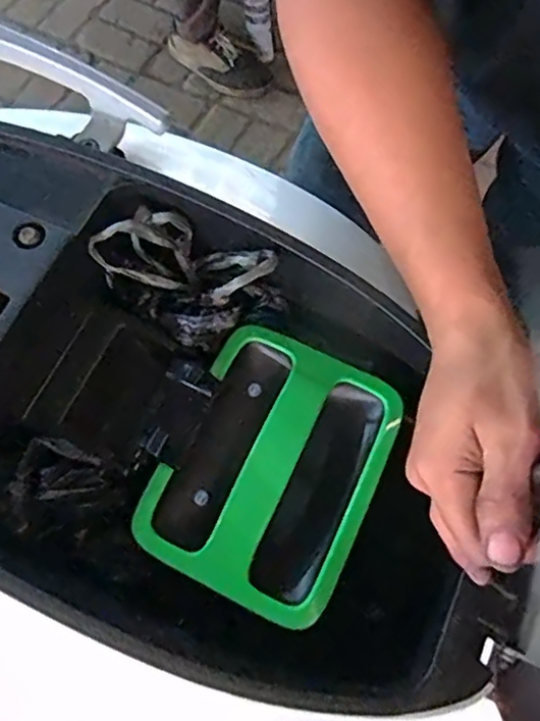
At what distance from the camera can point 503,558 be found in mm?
287

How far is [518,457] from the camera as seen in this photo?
0.952 ft

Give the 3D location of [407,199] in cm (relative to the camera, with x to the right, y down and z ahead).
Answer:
(7.2, -8.5, 33.4)

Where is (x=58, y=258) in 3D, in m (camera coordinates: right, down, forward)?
(-0.143, -0.069, 0.427)

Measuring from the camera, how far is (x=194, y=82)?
4.967ft

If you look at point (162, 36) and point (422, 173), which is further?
point (162, 36)

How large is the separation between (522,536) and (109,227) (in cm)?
32.1

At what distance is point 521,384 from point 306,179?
45.6 centimetres

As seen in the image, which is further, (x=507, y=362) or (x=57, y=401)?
(x=57, y=401)

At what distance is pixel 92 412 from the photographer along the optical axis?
1.568 feet

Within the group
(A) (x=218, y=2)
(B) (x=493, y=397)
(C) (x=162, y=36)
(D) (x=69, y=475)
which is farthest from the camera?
(C) (x=162, y=36)

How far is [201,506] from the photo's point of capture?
1.484 feet

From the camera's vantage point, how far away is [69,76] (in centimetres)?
46.8

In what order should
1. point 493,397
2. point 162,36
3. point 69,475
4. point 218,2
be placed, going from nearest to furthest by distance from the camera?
point 493,397 → point 69,475 → point 218,2 → point 162,36

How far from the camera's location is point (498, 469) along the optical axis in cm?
29.2

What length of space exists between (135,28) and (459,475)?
1.601 meters

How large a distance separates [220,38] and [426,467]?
4.507ft

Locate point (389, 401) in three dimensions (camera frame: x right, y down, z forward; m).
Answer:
(0.084, 0.028, 0.461)

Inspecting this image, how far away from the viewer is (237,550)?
1.403 feet

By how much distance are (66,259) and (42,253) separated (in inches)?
0.65

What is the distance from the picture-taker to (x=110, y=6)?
1.604m

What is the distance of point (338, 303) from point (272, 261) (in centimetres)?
10.0

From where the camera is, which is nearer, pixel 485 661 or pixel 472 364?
pixel 472 364
